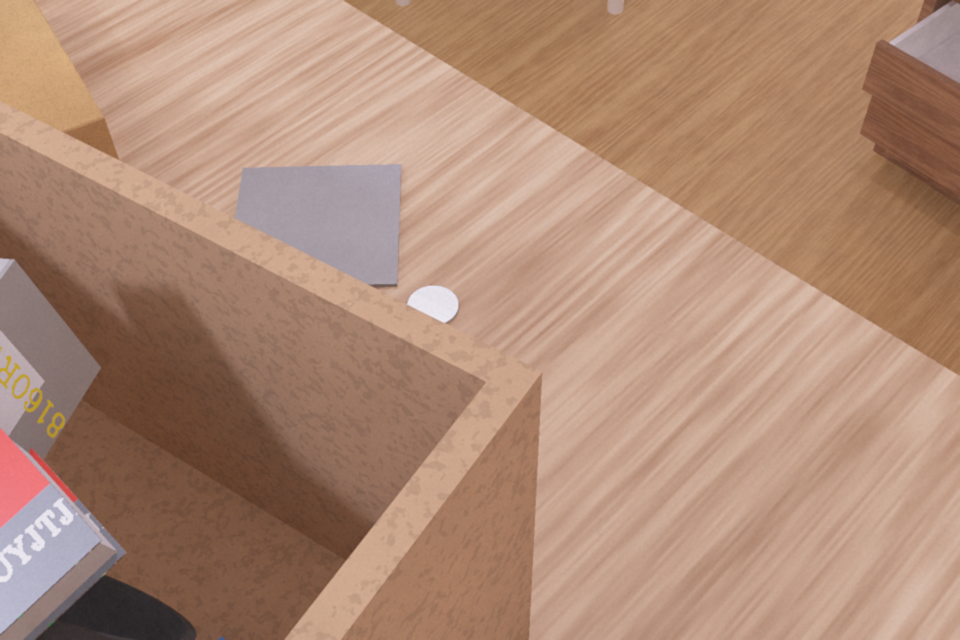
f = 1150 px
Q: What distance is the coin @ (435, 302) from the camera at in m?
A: approx. 0.529 m
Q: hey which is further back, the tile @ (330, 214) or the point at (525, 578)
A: the tile @ (330, 214)
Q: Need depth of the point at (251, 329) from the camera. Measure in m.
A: approx. 0.350 m
